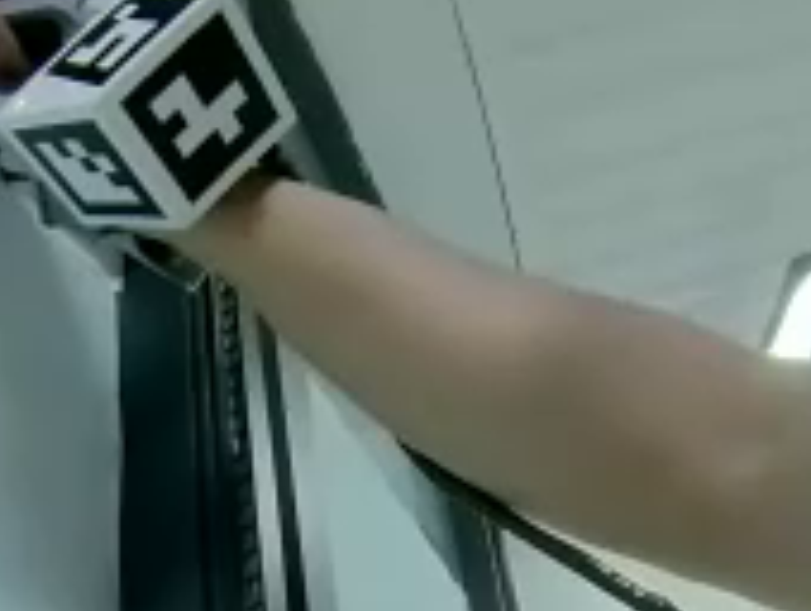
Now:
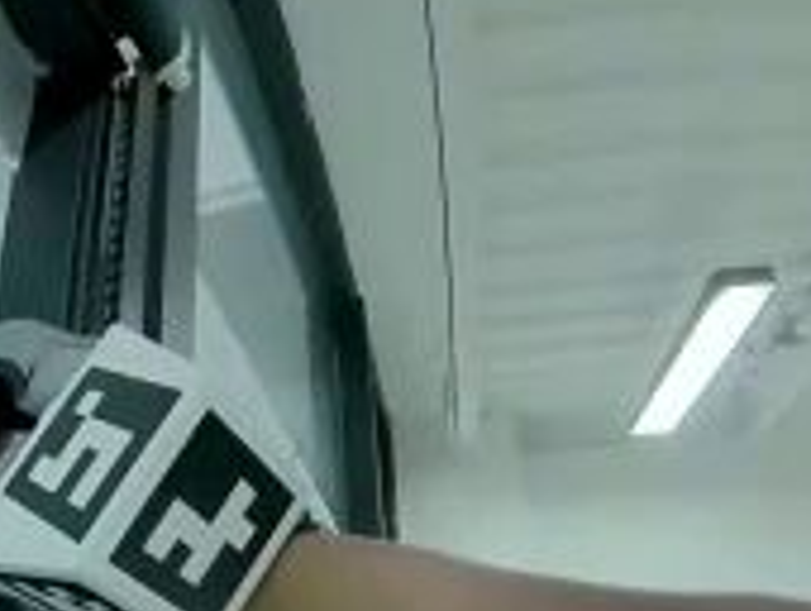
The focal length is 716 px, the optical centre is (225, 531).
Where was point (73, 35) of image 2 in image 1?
hidden
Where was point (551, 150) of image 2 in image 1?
[607, 162]
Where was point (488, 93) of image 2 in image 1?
[536, 116]
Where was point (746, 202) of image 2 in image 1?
[810, 180]
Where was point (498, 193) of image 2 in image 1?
[561, 213]
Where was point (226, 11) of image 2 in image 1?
hidden
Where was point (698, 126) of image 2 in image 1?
[750, 113]
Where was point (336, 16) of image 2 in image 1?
[376, 68]
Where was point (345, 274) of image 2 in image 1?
hidden
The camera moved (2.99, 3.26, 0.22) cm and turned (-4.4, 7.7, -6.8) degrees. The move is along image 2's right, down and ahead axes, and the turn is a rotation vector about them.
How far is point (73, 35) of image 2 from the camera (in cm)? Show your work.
Same point in image 1: hidden, so can't triangulate
Estimated depth ≈ 45.8 cm
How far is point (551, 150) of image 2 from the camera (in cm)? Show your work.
Same point in image 1: (607, 162)
Lens distortion: too large to triangulate
Estimated depth ≈ 188.7 cm
